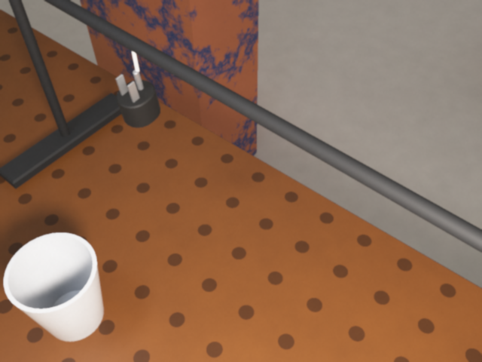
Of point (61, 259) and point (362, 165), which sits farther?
point (61, 259)

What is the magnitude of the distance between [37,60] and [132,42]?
0.185 meters

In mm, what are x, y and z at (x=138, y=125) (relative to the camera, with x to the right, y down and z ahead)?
(-80, -44, 421)

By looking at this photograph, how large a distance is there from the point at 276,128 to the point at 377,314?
0.231 meters

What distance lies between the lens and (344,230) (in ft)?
1.726

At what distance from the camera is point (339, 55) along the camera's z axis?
219.1cm

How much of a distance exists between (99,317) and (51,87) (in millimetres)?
240

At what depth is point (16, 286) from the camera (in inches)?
16.58

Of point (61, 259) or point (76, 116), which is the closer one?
point (61, 259)

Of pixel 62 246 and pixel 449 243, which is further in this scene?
pixel 449 243

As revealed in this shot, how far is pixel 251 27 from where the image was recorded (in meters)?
1.434

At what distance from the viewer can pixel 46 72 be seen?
1.738 ft

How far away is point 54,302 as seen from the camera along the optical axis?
47.6 centimetres

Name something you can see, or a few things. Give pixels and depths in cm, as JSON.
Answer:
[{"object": "charger", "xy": [137, 101], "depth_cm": 40.7}]

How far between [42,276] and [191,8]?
87.9 cm

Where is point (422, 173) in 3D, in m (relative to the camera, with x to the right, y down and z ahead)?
(0.604, -0.024, 1.783)

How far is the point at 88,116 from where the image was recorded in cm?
61.7

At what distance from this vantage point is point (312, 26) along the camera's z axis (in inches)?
91.50
